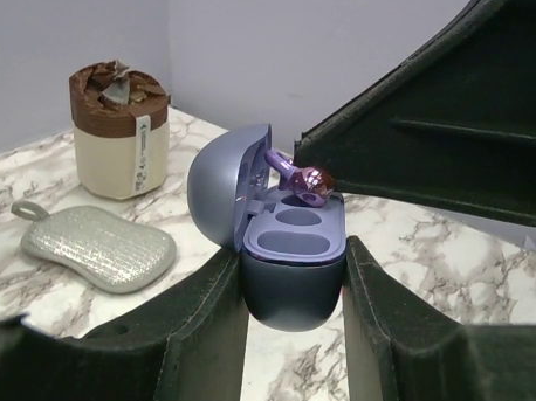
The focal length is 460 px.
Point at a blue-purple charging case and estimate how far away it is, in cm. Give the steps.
Position in the image: (290, 242)
Opposite edges: (222, 135), (332, 311)
Apparent size = √((332 − 222)² + (311 − 135)²) = 208 px
Real size ≈ 5.5 cm
Depth = focal length × real size / apparent size = 460 × 5.5 / 208 = 12.2 cm
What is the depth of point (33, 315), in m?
0.40
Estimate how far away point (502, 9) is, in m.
0.12
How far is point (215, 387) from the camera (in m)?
0.10
